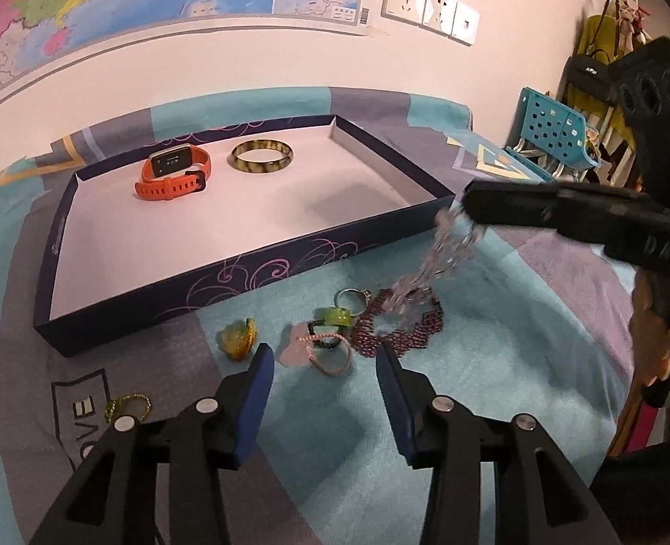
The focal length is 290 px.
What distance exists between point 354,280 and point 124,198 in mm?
209

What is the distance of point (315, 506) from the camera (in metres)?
0.091

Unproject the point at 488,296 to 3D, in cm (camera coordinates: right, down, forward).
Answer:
(11.0, 1.7, 18.6)

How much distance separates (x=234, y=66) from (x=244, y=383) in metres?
0.373

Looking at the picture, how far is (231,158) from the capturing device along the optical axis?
0.246m

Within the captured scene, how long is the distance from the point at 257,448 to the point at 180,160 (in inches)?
9.64

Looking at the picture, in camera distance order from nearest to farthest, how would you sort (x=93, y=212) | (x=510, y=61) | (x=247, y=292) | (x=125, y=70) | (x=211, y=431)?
1. (x=211, y=431)
2. (x=247, y=292)
3. (x=93, y=212)
4. (x=125, y=70)
5. (x=510, y=61)

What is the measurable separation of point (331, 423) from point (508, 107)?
89.8 cm

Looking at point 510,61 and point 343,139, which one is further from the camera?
point 510,61

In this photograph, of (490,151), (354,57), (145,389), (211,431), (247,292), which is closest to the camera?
(211,431)

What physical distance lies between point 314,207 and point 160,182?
12.7cm

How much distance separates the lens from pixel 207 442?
0.061 m

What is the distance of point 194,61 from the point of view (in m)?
0.251

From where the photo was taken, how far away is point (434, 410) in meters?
0.072

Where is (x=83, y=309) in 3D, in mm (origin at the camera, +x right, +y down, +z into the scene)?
(-119, 17, 98)

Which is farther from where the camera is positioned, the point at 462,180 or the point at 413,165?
the point at 462,180

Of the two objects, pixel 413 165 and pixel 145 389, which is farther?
pixel 413 165

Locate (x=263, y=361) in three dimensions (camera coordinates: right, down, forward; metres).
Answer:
(-0.027, 0.034, 0.103)

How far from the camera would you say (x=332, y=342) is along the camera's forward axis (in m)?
0.145

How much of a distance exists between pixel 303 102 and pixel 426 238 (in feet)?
0.905

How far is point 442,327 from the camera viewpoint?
163 mm

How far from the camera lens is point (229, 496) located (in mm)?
87

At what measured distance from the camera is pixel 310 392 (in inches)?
5.01
